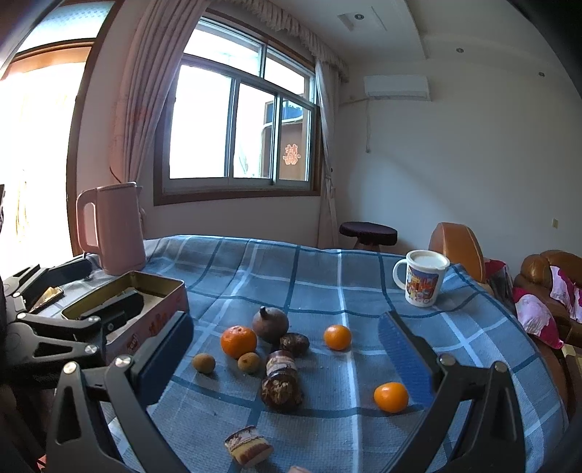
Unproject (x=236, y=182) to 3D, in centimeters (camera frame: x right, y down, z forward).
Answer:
(-37.9, -53.1, 169.1)

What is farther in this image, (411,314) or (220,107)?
(220,107)

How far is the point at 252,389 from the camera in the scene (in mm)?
213

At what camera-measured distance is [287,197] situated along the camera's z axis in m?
2.138

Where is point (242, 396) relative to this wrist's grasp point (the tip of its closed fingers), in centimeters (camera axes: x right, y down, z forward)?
(-4.6, 12.4, 7.2)

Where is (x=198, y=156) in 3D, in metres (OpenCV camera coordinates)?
(-0.610, -0.660, 1.402)

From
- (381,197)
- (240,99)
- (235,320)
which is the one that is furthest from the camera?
(381,197)

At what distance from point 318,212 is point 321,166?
1.852ft

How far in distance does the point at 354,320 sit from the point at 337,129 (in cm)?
280.3

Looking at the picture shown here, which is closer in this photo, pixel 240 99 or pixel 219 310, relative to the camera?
pixel 219 310

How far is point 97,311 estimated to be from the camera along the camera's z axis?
0.319 feet

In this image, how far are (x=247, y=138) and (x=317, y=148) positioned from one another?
0.988 meters

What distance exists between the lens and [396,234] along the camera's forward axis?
200.1 centimetres

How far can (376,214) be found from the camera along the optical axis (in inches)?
97.81

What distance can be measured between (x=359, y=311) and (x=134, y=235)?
0.553 meters

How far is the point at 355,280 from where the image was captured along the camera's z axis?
19.05 inches

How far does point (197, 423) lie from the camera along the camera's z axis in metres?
0.156

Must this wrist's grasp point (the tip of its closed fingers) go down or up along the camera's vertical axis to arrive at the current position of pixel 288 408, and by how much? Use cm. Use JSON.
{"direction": "down", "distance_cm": 12.4}

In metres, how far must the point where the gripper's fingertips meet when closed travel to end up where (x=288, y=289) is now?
0.331

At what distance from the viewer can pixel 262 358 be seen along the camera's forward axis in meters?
0.263

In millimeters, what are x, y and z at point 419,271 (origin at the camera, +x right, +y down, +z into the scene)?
(259, 42, 369)

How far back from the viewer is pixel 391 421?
0.160 metres

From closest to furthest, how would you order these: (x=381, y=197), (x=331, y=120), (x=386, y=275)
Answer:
(x=386, y=275) → (x=331, y=120) → (x=381, y=197)

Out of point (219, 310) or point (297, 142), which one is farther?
point (297, 142)

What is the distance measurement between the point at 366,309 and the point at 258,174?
1776mm

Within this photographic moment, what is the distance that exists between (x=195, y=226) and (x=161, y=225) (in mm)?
260

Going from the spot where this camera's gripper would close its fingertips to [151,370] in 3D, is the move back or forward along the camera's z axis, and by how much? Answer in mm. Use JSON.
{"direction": "back", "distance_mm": 65}
